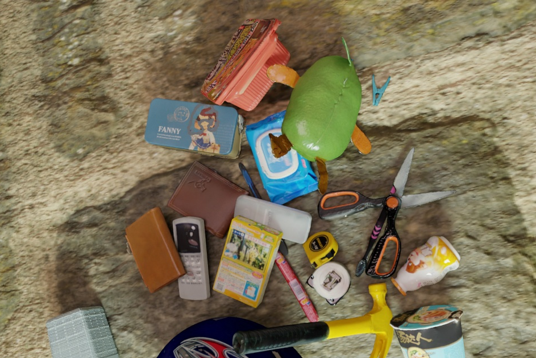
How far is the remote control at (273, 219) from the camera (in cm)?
89.6
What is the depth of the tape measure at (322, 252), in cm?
88.0
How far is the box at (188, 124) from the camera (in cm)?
94.4
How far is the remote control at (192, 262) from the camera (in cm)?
92.9
